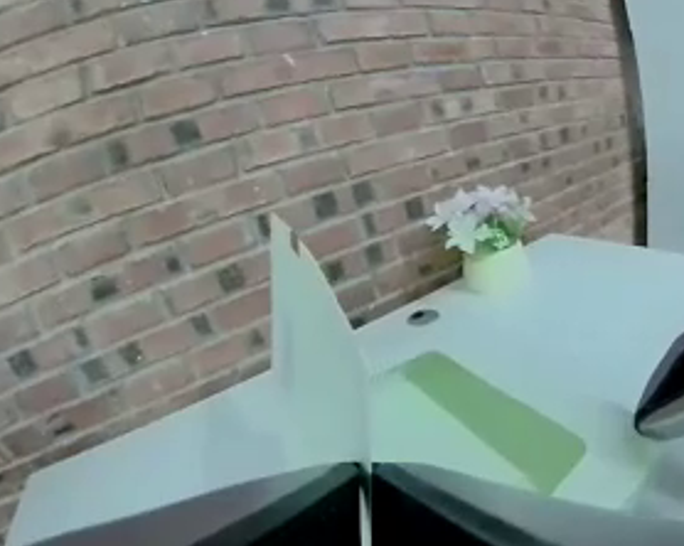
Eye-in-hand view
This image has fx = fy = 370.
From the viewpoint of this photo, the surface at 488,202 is 0.63 m away.
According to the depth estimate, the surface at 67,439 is 0.52 m from the camera.
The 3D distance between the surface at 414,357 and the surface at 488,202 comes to 0.31 m.
